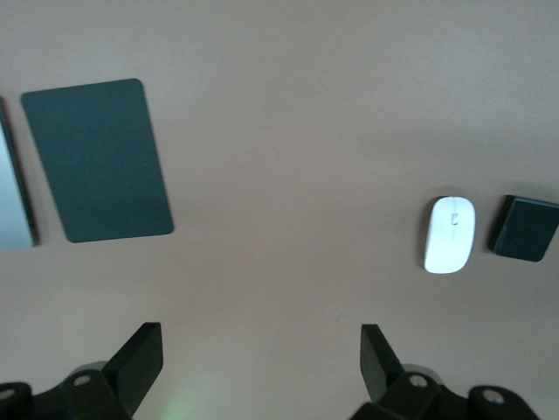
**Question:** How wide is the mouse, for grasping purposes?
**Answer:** roughly 6.1 cm

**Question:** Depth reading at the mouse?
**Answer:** roughly 44.4 cm

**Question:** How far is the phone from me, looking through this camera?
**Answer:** roughly 45.2 cm

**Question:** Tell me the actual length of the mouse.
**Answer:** roughly 10.9 cm

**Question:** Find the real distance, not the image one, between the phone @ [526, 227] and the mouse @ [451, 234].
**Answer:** roughly 10.7 cm

